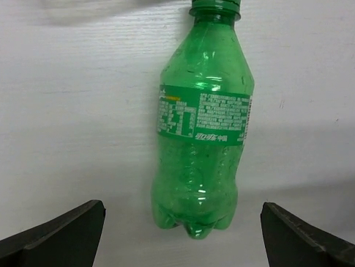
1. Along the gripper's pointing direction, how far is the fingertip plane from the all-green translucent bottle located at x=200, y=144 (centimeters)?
4.3 centimeters
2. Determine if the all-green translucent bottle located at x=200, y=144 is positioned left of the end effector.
no
